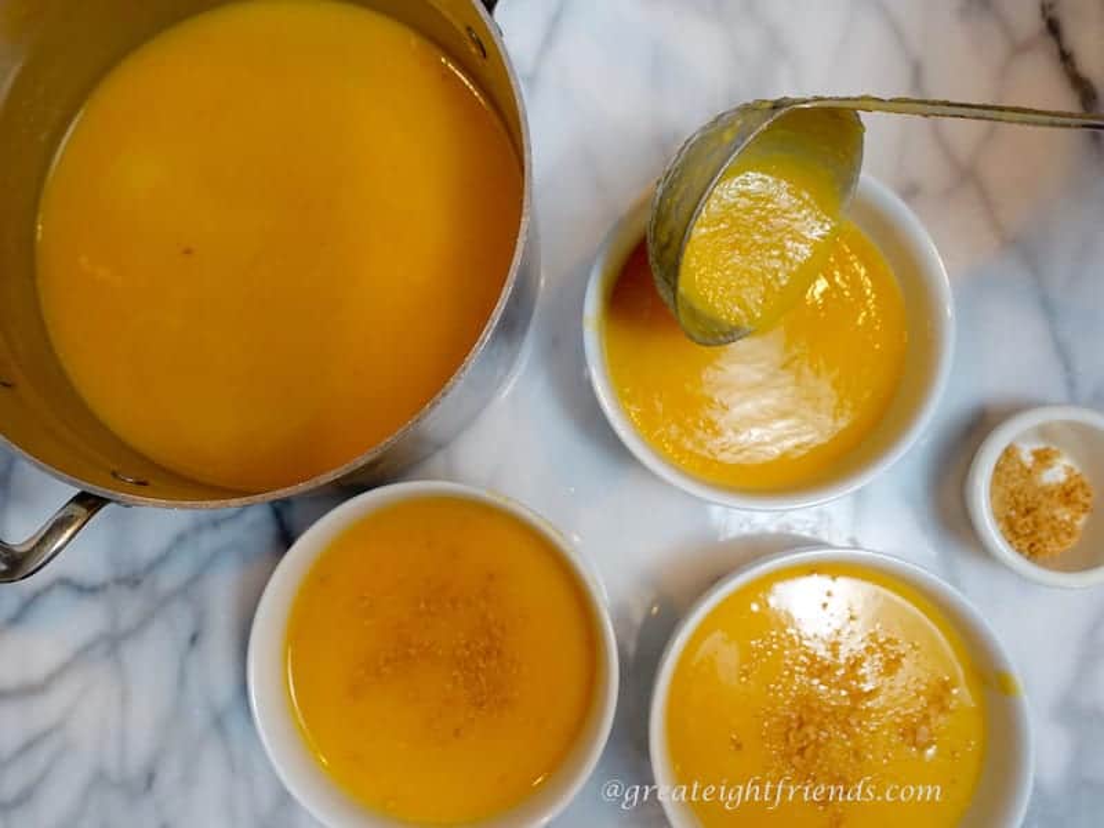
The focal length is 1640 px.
> gripper aperture needed for the butternut squash soup seen at 762,373 in centimeters?
10.1cm
> Does the white ceramic bowl seen at 914,380 have a width larger than 20cm?
No
> Say the depth of the butternut squash soup seen at 762,373. Give it in centimeters.
57.3cm
> What is the depth value of the white ceramic bowl seen at 914,380 in centimeters?
56.4cm
